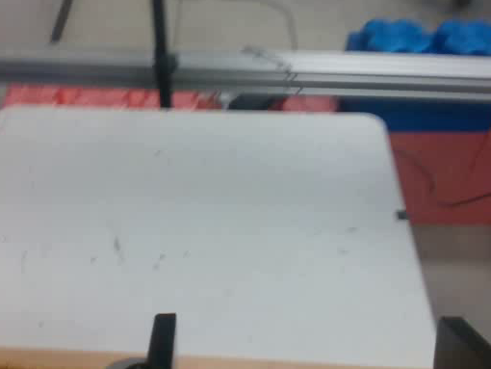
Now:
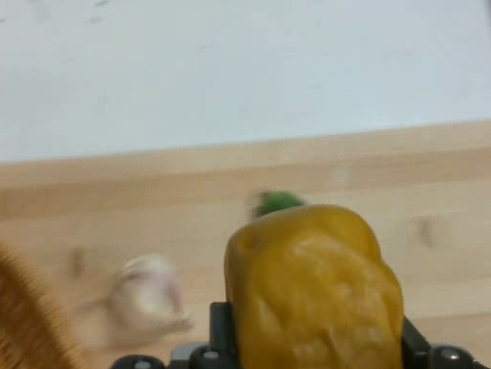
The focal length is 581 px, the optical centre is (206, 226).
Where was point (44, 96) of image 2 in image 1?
[124, 301]
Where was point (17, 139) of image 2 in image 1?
[101, 327]
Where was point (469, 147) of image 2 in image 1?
out of view
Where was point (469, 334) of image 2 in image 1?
out of view
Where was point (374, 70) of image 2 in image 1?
[352, 315]
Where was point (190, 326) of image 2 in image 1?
out of view
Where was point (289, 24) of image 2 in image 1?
[295, 276]
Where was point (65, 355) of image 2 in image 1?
out of view
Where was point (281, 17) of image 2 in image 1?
[290, 271]
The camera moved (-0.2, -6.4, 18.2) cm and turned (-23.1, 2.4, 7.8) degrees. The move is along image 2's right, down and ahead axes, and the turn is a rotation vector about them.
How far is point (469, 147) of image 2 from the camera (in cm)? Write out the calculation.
In image 1: out of view, so can't triangulate
Estimated depth ≈ 43.2 cm
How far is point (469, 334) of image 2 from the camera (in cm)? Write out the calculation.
In image 1: out of view, so can't triangulate
Estimated depth ≈ 39.3 cm
